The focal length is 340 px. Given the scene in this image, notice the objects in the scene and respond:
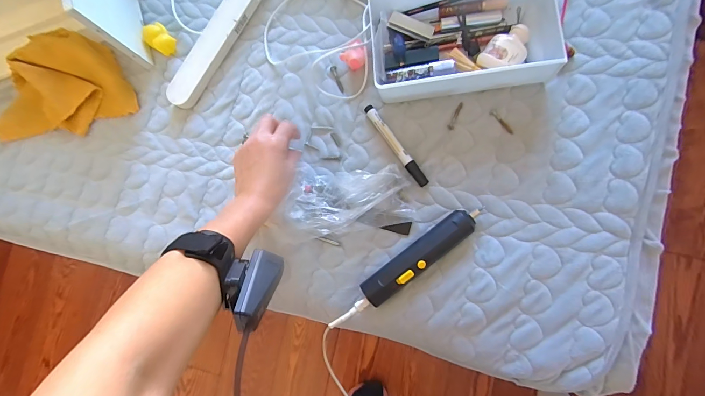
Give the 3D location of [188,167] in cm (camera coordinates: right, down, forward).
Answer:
(-24.7, -4.6, 50.5)

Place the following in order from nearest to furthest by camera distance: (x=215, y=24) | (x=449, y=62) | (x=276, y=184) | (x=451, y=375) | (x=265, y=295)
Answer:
(x=265, y=295)
(x=276, y=184)
(x=449, y=62)
(x=215, y=24)
(x=451, y=375)

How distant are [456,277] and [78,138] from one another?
24.14 inches

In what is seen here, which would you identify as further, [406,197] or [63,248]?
[63,248]

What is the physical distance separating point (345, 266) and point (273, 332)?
58.3cm

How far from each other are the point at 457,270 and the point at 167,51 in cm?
55.6

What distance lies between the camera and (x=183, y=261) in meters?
0.268

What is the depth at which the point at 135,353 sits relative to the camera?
0.201 metres

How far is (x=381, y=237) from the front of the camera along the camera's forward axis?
17.85 inches

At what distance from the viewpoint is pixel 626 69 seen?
42.7cm

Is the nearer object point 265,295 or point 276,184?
point 265,295

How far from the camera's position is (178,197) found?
0.503m

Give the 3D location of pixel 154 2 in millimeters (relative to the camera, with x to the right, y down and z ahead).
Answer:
(-330, -327, 561)

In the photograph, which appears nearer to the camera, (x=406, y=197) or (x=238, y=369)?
(x=238, y=369)

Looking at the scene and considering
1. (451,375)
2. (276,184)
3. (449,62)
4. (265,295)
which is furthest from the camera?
(451,375)

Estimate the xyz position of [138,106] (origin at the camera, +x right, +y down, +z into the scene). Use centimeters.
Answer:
(-34.8, -14.8, 54.5)

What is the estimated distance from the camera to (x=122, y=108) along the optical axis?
1.777 ft

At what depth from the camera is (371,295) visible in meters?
0.417

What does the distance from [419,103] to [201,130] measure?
331mm

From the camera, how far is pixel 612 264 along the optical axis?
0.400 metres

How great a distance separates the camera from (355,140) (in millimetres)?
478

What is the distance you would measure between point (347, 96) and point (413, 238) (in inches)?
8.81

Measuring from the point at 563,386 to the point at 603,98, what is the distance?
1.171 ft
